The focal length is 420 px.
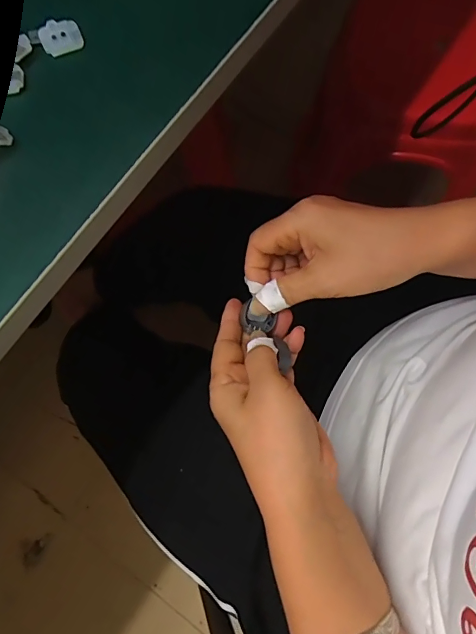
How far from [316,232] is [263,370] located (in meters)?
0.094

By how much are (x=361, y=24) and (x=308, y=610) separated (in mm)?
810

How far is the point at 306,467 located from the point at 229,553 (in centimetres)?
22.8

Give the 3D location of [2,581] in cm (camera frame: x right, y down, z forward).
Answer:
(-47.6, 53.5, 84.3)

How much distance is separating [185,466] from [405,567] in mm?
251

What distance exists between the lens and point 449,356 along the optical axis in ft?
1.006

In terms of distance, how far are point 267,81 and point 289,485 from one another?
1.008m

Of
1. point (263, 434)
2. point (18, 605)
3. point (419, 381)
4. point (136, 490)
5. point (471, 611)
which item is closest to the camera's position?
point (471, 611)

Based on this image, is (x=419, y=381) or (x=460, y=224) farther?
(x=419, y=381)

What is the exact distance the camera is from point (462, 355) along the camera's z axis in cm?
30.0

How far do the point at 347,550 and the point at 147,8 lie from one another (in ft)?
1.533

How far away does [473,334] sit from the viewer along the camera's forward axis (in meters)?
0.316

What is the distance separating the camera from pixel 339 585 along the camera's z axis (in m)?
0.223

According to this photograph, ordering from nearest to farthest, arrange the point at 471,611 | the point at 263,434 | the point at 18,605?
the point at 471,611
the point at 263,434
the point at 18,605

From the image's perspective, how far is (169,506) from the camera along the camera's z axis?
1.395 feet

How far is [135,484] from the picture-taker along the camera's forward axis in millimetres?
432

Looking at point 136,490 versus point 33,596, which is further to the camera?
point 33,596

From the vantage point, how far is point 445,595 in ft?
0.704

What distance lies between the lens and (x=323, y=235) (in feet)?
0.865

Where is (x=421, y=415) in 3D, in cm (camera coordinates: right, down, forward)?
(12.5, 6.8, 28.5)

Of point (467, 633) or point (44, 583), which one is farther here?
point (44, 583)

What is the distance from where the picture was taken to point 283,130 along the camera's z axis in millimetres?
1027

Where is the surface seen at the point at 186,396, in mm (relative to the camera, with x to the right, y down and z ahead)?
(-59, 92, 484)
